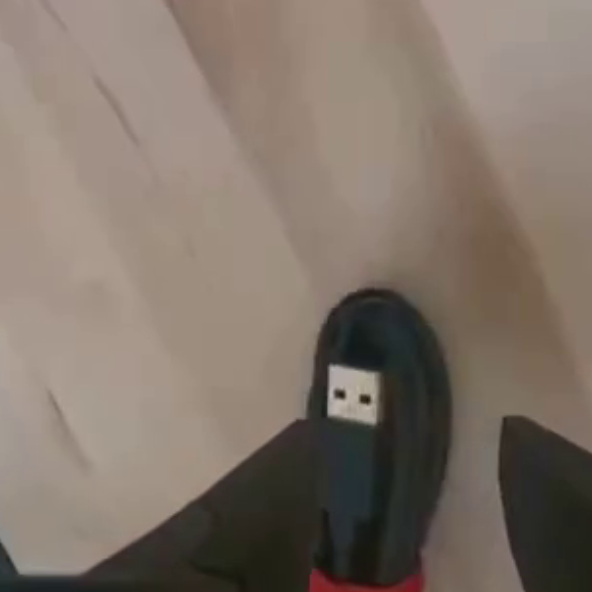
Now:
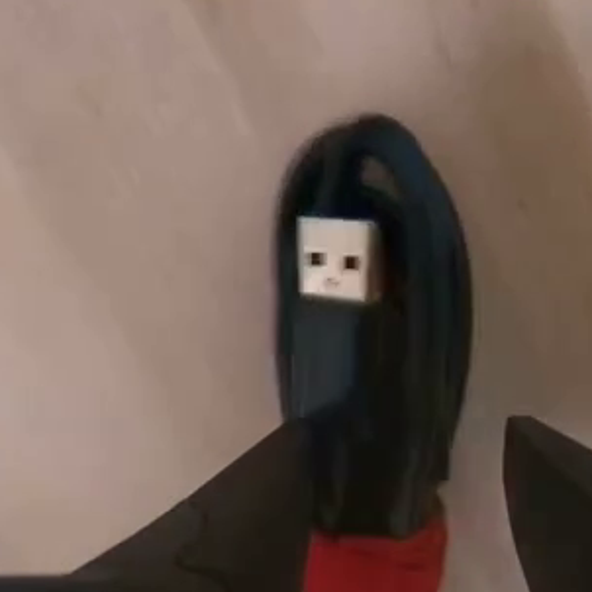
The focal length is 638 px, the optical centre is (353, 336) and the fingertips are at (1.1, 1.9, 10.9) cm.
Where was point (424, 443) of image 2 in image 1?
[409, 520]
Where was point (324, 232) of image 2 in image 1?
[345, 376]
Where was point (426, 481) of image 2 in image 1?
[410, 545]
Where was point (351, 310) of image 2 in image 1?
[364, 430]
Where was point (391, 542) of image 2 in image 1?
[382, 588]
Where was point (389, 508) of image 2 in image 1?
[376, 558]
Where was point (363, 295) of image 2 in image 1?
[373, 420]
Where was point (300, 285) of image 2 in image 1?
[328, 409]
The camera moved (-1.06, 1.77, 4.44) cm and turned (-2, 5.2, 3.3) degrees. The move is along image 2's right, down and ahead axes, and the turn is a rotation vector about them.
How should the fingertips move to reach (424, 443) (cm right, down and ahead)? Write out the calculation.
Match in image 1: (409, 520)
Lens distortion: small
With the camera's turn undone = (409, 520) rotated by (2, -5.2, -3.3) degrees = (360, 494)
Disparity in x = 360 - 424 = -64 px
Pixels from centre = 360 - 353 = 7 px
Depth = (focal length * move right - pixels from centre * move ahead) / disparity = (638 * (-1.06) - 7 * 4.44) / (-64) = (-676.28 - 31.08) / (-64) = -707.36 / (-64) = 11.1 cm
Right of the camera = (x - centre x) * depth / focal length = (424 - 353) * 11.1 / 638 = 1.2 cm
Down from the camera = (y - centre y) * depth / focal length = (443 - 336) * 11.1 / 638 = 1.9 cm
From the fingertips = (right, down, depth) - fingertips = (1.2, 1.9, 11.1) - (1.1, 1.9, 10.9) = (0.1, 0.0, 0.2) cm
If I closed now, would that point be between the fingertips? yes
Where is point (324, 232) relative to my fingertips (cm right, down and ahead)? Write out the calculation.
Match in image 1: (345, 376)
Lens distortion: small
With the camera's turn undone = (345, 376) rotated by (2, -5.2, -3.3) degrees = (289, 356)
Disparity in y = 356 - 232 = 124 px
Pixels from centre = 356 - 336 = 20 px
Depth = (focal length * move down - pixels from centre * move ahead) / disparity = (638 * 1.77 - 20 * 4.44) / 124 = (1129.26 - 88.8) / 124 = 1040.46 / 124 = 8.4 cm
Right of the camera = (x - centre x) * depth / focal length = (324 - 353) * 8.4 / 638 = -0.4 cm
Down from the camera = (y - centre y) * depth / focal length = (232 - 336) * 8.4 / 638 = -1.4 cm
From the fingertips = (right, down, depth) - fingertips = (-0.4, -1.4, 8.4) - (1.1, 1.9, 10.9) = (-1.5, -3.3, -2.5) cm
If I closed now, would that point be between the fingertips? no
